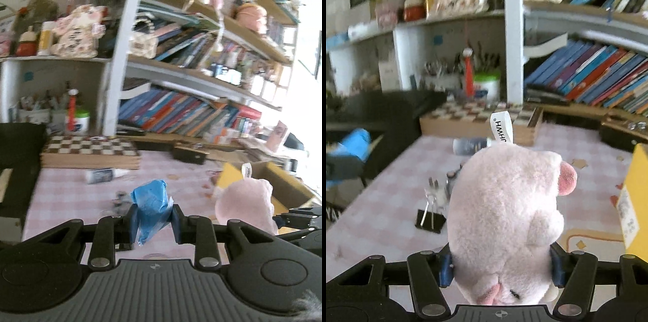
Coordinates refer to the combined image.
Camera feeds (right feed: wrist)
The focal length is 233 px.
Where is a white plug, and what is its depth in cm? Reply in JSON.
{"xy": [434, 193], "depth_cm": 34.6}
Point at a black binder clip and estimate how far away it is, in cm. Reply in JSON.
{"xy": [430, 218], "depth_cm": 31.9}
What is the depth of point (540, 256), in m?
0.105
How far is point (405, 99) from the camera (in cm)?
63.0
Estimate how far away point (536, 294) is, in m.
0.103
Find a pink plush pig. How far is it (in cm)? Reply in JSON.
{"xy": [506, 219], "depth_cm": 10.4}
